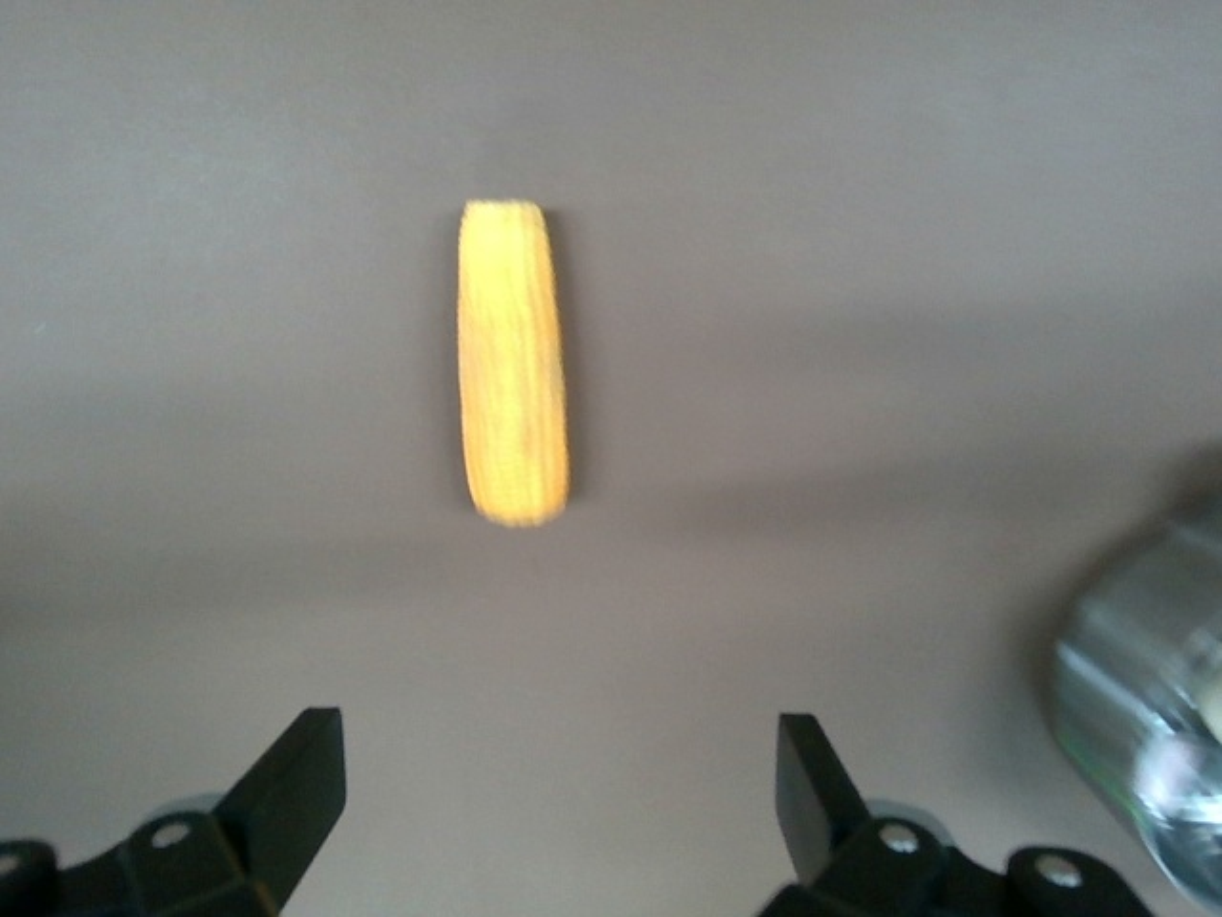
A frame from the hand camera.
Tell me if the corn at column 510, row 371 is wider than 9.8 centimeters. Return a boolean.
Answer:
False
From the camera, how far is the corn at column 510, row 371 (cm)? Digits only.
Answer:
34.1
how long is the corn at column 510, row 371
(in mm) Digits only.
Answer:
154
